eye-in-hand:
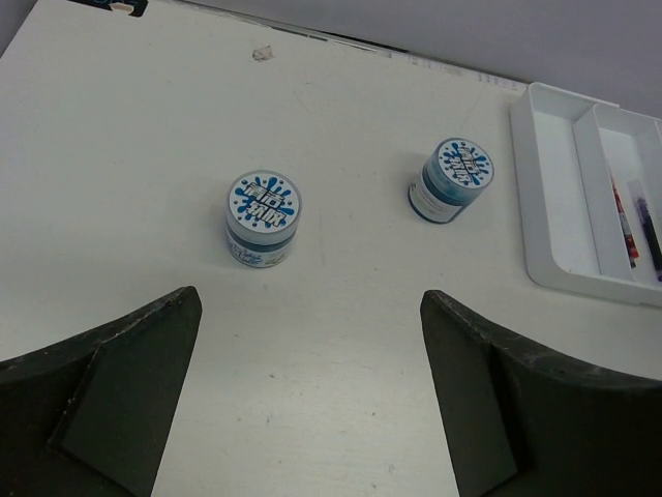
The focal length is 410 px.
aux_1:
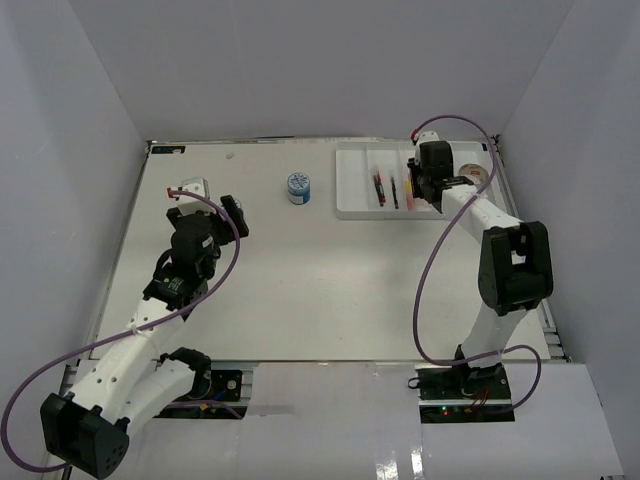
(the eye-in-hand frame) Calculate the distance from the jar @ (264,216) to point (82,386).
about 261 millimeters

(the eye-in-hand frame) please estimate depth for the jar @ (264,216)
about 335 millimeters

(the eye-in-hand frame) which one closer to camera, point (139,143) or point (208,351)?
point (208,351)

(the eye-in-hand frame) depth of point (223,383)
about 341 millimeters

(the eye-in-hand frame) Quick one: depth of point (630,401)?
about 48 millimeters

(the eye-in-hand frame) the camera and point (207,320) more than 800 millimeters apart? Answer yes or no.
no

